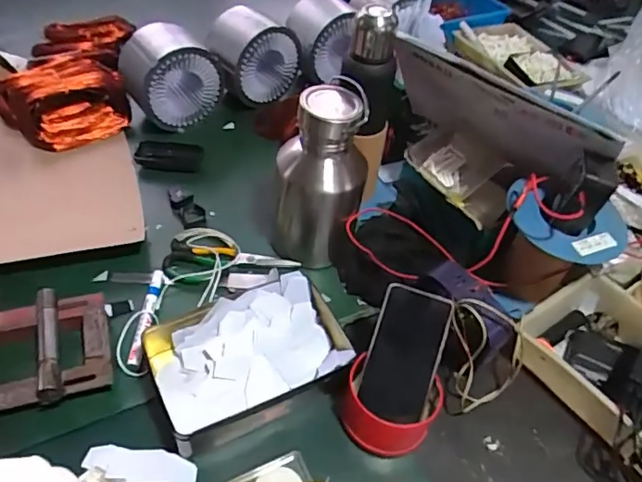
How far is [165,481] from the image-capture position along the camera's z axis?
1.817 ft

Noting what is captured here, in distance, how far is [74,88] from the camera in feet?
3.049

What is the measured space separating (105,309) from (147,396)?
0.129 metres

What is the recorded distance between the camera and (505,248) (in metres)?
0.751

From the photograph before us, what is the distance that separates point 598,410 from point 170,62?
2.608 feet

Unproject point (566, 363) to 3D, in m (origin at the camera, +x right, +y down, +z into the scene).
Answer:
(0.302, 0.151, 0.663)

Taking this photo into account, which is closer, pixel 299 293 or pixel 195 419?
pixel 195 419

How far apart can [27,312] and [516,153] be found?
0.694m

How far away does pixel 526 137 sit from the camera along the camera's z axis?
0.729 metres

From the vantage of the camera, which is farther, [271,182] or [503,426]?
[271,182]

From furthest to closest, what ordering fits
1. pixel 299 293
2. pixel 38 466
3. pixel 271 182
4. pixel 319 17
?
pixel 319 17 > pixel 271 182 > pixel 299 293 > pixel 38 466

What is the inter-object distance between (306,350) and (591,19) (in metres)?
1.309

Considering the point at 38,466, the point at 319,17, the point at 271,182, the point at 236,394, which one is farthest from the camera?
the point at 319,17

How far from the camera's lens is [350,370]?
59.5 centimetres

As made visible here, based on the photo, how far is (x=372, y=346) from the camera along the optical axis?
0.610 metres

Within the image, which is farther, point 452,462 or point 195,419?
point 452,462

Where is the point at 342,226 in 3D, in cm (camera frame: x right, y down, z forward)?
(2.9, -1.9, 72.1)

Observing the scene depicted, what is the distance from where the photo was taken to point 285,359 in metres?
0.621

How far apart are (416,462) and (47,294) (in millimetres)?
476

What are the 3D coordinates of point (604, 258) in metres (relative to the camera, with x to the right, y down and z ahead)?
(0.351, 0.021, 0.669)

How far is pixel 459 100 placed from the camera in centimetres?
75.4

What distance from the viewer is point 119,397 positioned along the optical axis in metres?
0.608

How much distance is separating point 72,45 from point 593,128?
3.185 ft
